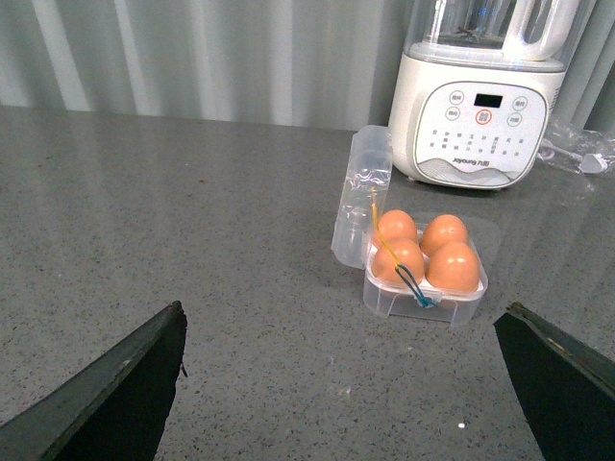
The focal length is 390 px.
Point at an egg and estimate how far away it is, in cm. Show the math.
Location: (454, 269)
Edges: (429, 263), (478, 268)
Span in pixels = √((478 - 429)² + (268 - 263)²) = 49 px
Real span ≈ 3.9 cm
Depth = focal length × real span / span in pixels = 390 × 3.9 / 49 = 31.0 cm
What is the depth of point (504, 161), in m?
0.496
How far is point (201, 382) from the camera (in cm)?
26.8
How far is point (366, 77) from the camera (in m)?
0.723
